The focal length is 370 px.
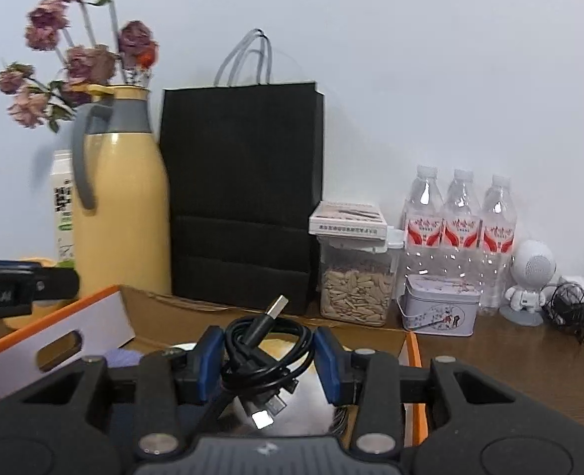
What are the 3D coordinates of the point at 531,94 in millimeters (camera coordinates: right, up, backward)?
(413, 245, -503)

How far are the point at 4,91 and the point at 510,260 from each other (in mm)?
958

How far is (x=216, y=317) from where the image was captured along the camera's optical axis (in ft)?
1.223

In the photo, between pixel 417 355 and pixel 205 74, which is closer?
pixel 417 355

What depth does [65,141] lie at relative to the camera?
0.702 m

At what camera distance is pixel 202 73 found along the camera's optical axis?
612mm

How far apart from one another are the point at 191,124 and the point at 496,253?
0.512 metres

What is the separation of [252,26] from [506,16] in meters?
0.455

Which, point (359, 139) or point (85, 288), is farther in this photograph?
point (359, 139)

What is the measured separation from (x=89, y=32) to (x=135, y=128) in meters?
0.447

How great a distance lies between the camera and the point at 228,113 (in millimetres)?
514

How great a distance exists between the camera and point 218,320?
0.373m

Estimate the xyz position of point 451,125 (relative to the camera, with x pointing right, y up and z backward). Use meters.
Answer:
(0.264, 0.183, -0.548)

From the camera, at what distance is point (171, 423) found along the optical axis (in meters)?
0.060

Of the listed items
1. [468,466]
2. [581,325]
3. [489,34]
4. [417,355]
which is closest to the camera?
[468,466]

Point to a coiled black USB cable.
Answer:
(268, 351)

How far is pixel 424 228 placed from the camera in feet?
1.766

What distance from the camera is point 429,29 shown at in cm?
52.0
